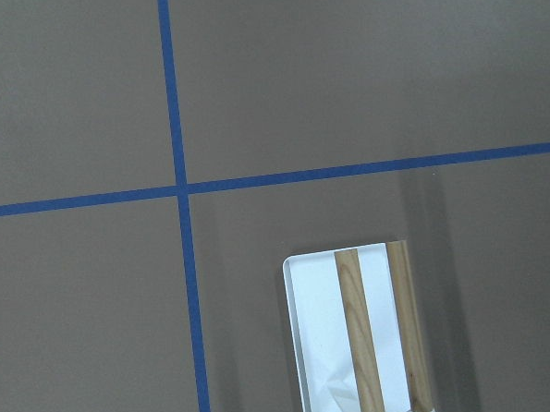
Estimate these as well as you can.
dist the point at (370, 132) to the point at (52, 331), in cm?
35.1 centimetres
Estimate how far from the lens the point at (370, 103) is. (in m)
0.425 metres
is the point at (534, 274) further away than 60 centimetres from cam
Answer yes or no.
no
